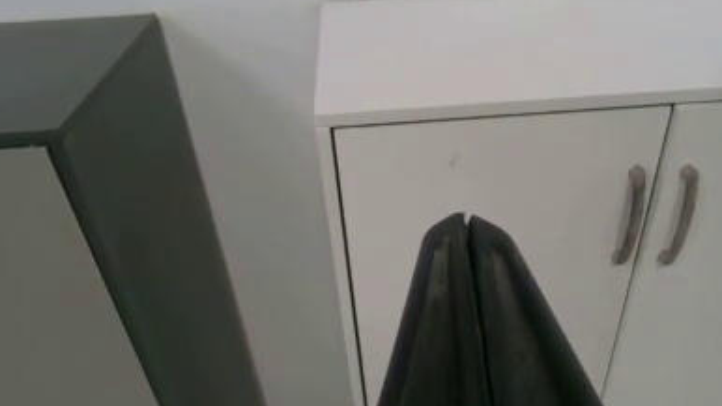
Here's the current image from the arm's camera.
What is the depth value of the surface at (666, 128)? -> Around 20.3 in.
Distance of the surface at (42, 115) from the lens? -> Around 21.3 in.
Checking: how far is the surface at (240, 348) from my camera right now? -> Around 40.1 in.
Give me the depth of the surface at (380, 251). -> Around 22.7 in.
